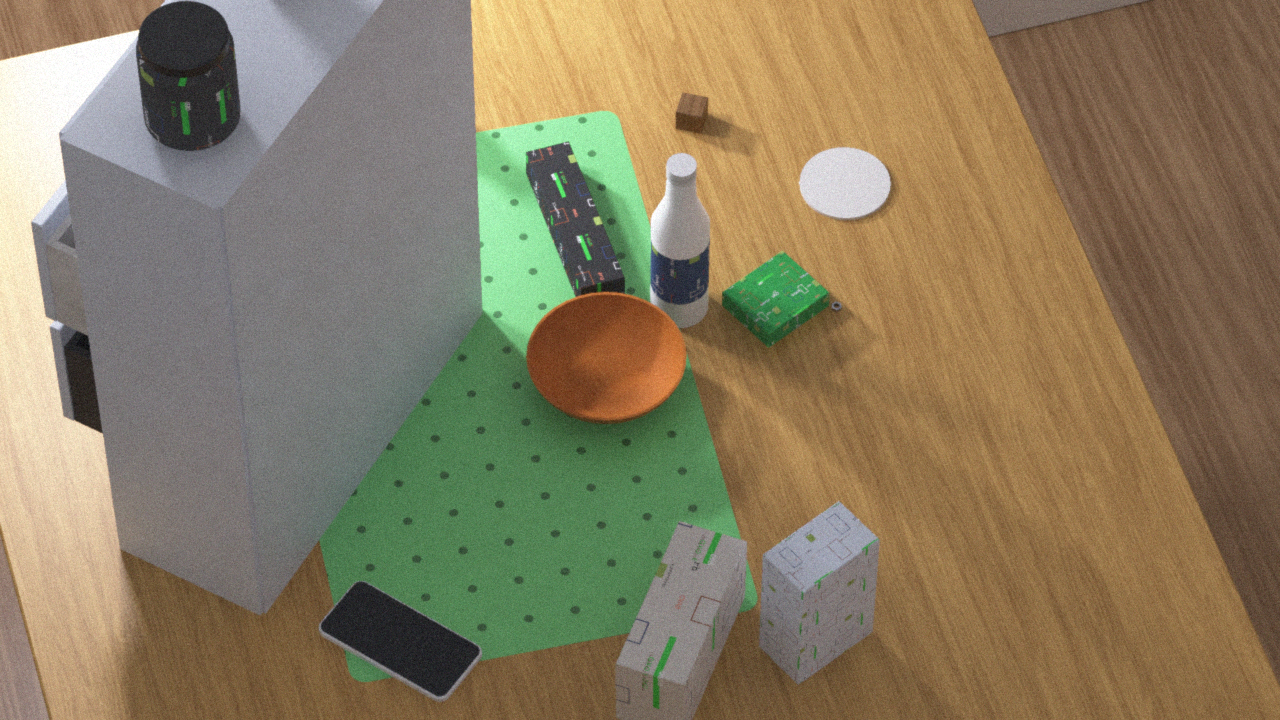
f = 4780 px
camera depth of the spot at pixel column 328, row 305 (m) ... 4.55
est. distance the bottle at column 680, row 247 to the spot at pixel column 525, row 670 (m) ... 0.47
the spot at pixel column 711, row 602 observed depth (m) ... 4.63
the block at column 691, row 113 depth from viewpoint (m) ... 5.08
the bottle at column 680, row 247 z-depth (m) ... 4.84
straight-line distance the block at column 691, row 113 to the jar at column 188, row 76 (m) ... 1.02
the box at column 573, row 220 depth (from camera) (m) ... 4.98
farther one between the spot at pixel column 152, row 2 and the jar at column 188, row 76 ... spot at pixel column 152, row 2
